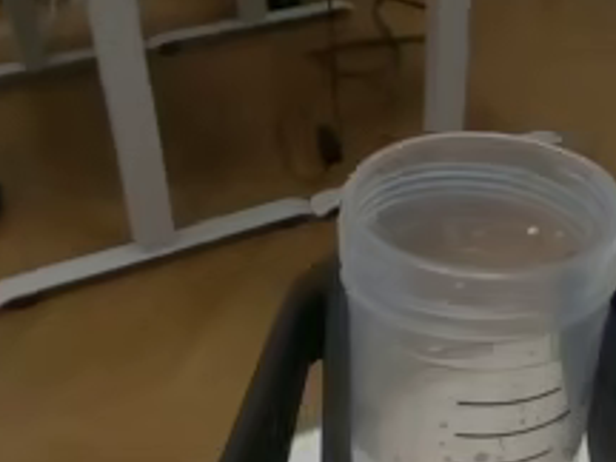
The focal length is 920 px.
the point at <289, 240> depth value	1.7 metres
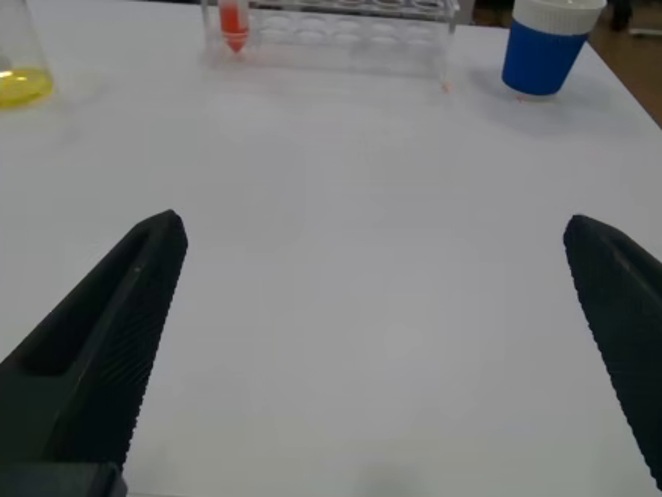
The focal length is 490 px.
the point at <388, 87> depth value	0.5 metres
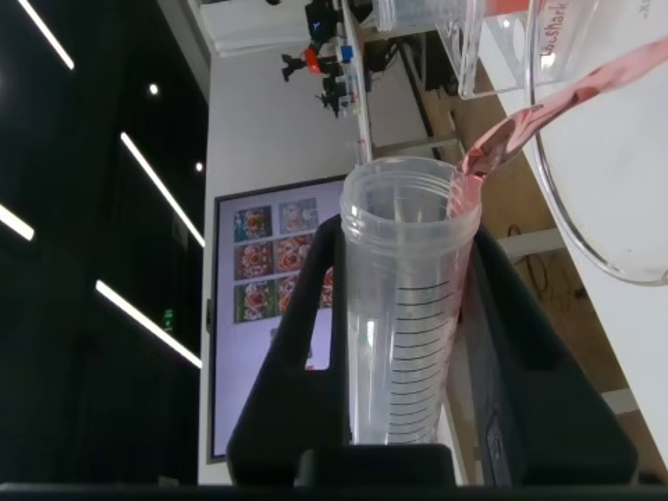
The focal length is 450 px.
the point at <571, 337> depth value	2.0 metres
